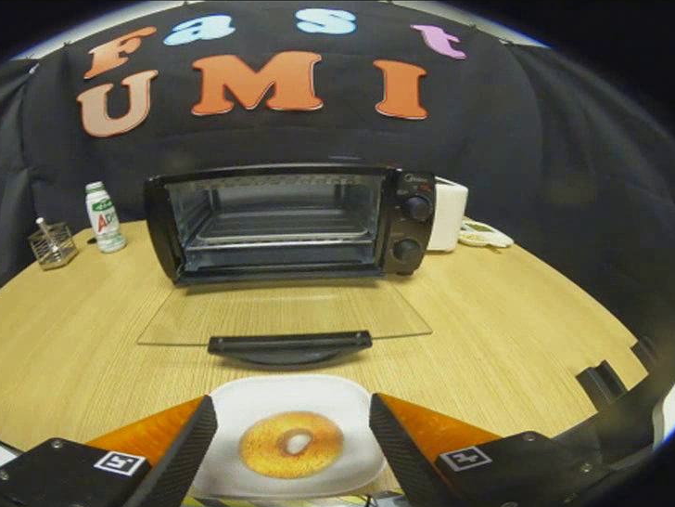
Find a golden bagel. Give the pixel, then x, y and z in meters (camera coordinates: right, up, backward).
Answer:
(291, 444), at (-0.030, -0.164, -0.185)

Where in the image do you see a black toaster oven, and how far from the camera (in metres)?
(284, 222), 0.477 metres

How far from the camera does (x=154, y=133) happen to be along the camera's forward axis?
78.5 centimetres

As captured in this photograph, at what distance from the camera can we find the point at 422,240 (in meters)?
0.399

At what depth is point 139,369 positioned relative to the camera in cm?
23.7

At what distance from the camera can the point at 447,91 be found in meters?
0.823

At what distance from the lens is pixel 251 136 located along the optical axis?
2.796 feet

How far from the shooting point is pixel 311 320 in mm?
343

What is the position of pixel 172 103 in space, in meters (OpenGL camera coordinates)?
(-0.481, 0.574, -0.746)

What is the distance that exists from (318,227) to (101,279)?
0.382 m

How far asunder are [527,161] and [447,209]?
77.7 cm

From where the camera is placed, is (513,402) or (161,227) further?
(161,227)

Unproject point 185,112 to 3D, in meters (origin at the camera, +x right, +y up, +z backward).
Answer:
(-0.442, 0.532, -0.773)

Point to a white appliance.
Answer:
[448,214]

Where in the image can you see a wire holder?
(52, 244)

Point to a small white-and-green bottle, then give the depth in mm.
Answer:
(104, 218), 494 mm

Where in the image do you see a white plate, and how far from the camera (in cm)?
[255,406], 21.7 cm

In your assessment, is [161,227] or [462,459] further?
[161,227]

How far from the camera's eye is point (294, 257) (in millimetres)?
402

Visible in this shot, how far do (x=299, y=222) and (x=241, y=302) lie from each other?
18.1cm

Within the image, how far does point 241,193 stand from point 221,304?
0.289m

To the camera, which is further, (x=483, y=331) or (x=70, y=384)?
(x=483, y=331)

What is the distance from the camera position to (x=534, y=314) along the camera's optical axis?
38.7 cm
